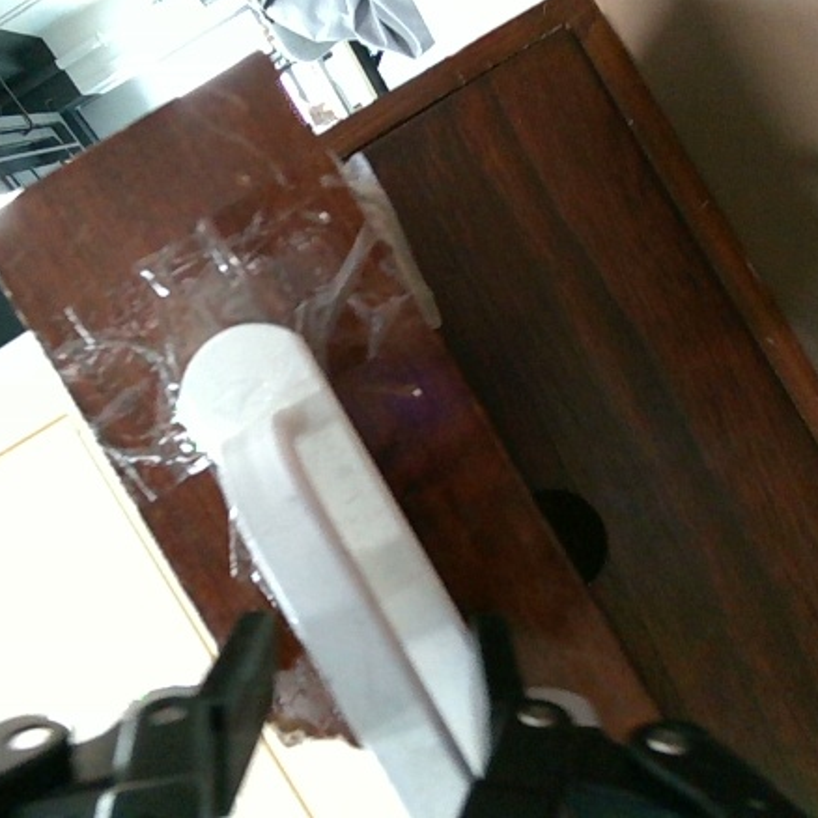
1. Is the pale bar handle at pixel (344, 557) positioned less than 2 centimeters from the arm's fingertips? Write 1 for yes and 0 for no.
0
